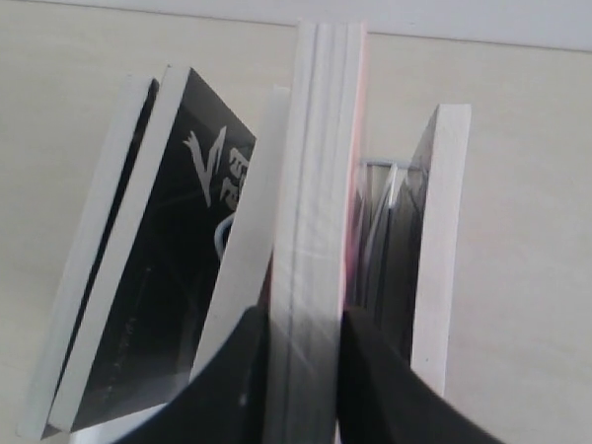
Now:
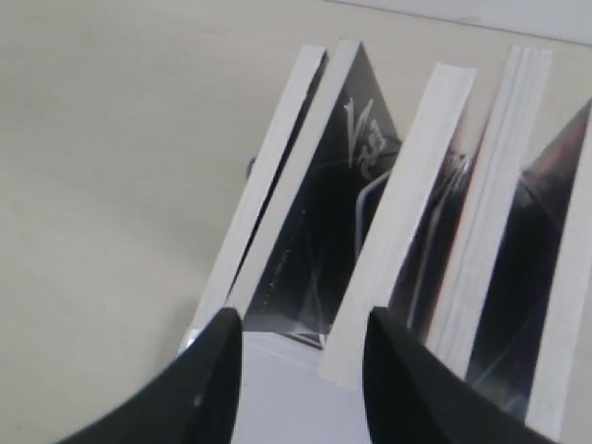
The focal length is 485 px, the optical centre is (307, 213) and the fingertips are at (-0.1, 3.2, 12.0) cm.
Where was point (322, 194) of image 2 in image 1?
[172, 243]
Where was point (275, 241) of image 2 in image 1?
[107, 319]
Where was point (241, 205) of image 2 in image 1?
[65, 276]
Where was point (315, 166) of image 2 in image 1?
[150, 211]
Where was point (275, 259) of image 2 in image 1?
[113, 338]
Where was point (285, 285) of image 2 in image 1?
[143, 352]
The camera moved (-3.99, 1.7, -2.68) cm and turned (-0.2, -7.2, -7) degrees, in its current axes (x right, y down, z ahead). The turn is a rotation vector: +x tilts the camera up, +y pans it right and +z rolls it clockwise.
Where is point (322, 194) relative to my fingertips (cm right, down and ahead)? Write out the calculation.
Match in image 1: (172, 243)
Lens distortion: small
Without the rotation = (172, 243) rotated by (0.2, 7.2, 7) degrees = (233, 228)
Disparity in x = 233 - 322 = -89 px
Pixels from centre = 233 - 307 = -74 px
Depth = (focal length * move right - pixels from centre * move ahead) / disparity = (485 * (-3.99) - (-74) * (-2.68)) / (-89) = (-1935.15 - 198.32) / (-89) = -2133.47 / (-89) = 24.0 cm
Right of the camera = (x - centre x) * depth / focal length = (322 - 307) * 24.0 / 485 = 0.7 cm
Down from the camera = (y - centre y) * depth / focal length = (194 - 213) * 24.0 / 485 = -0.9 cm
From the fingertips = (right, down, depth) - fingertips = (0.7, -0.9, 24.0) - (-0.1, 3.2, 12.0) = (0.8, -4.1, 12.0) cm
Between the fingers? no
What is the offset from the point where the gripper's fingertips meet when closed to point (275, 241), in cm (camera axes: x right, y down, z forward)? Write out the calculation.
Match in image 1: (107, 319)
Lens distortion: small
Without the rotation = (107, 319) rotated by (0.2, 7.2, 7) degrees = (164, 292)
Disparity in x = 164 - 275 = -111 px
Pixels from centre = 164 - 307 = -143 px
Depth = (focal length * move right - pixels from centre * move ahead) / disparity = (485 * (-3.99) - (-143) * (-2.68)) / (-111) = (-1935.15 - 383.24) / (-111) = -2318.39 / (-111) = 20.9 cm
Right of the camera = (x - centre x) * depth / focal length = (275 - 307) * 20.9 / 485 = -1.4 cm
Down from the camera = (y - centre y) * depth / focal length = (241 - 213) * 20.9 / 485 = 1.2 cm
From the fingertips = (right, down, depth) - fingertips = (-1.4, 1.2, 20.9) - (-0.1, 3.2, 12.0) = (-1.3, -2.0, 8.9) cm
Between the fingers? no
